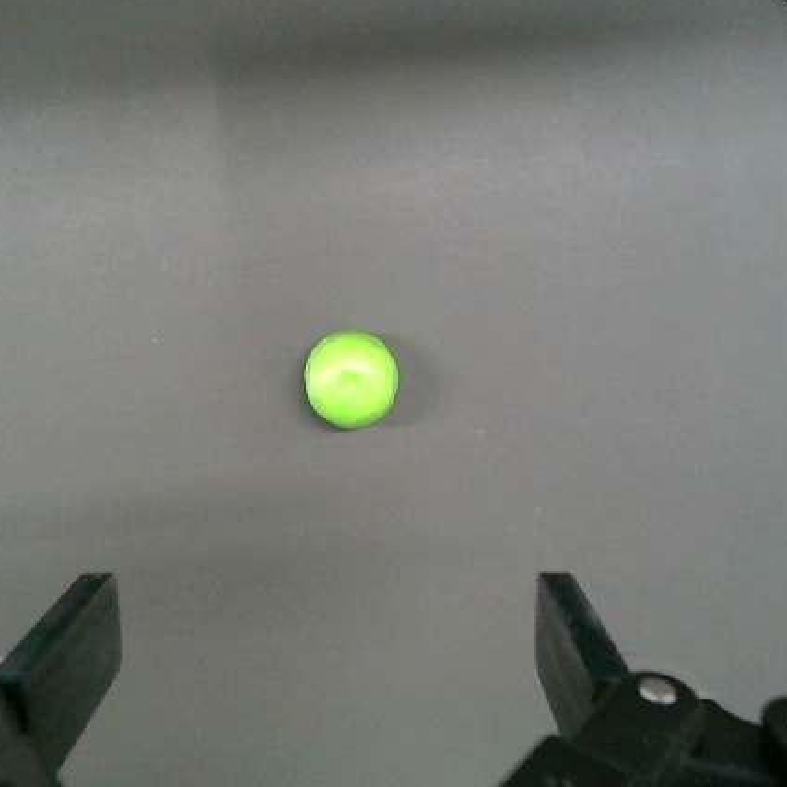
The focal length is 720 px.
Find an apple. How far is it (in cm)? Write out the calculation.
Location: (352, 378)
Endpoints: (351, 332), (351, 428)
Size in the image = 428 - 332 = 96 px
Real size ≈ 7.6 cm
Depth = focal length · real size / size in the image = 720 · 7.6 / 96 = 57.0 cm
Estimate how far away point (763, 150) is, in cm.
59.6
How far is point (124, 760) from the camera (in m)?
0.665
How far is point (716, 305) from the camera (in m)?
0.610
